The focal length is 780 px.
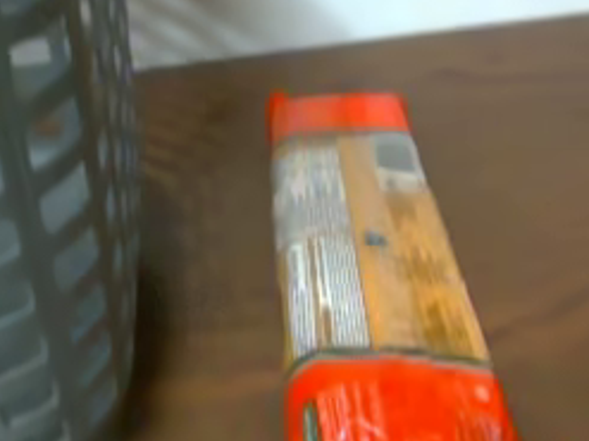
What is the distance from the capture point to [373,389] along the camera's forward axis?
29.4 centimetres

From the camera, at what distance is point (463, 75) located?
0.57 metres

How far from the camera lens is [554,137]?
0.49 metres

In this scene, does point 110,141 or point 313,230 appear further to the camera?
point 313,230

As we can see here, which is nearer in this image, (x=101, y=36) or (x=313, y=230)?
(x=101, y=36)

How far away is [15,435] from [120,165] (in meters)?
0.10

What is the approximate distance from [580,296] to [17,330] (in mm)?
266

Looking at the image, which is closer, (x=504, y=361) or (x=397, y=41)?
(x=504, y=361)

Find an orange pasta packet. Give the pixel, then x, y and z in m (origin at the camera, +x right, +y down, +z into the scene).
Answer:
(394,323), at (0.040, 0.042, 0.328)

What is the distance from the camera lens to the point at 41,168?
20.2 centimetres

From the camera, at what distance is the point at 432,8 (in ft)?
2.05

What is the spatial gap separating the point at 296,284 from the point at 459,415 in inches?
3.76

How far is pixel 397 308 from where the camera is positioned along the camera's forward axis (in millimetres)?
336

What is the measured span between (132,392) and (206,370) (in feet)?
0.11

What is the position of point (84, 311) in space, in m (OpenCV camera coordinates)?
(-0.069, 0.029, 0.249)

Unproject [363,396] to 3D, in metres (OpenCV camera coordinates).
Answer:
(0.024, 0.064, 0.291)

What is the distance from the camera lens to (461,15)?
63.2 centimetres

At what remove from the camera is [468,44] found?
0.61 m
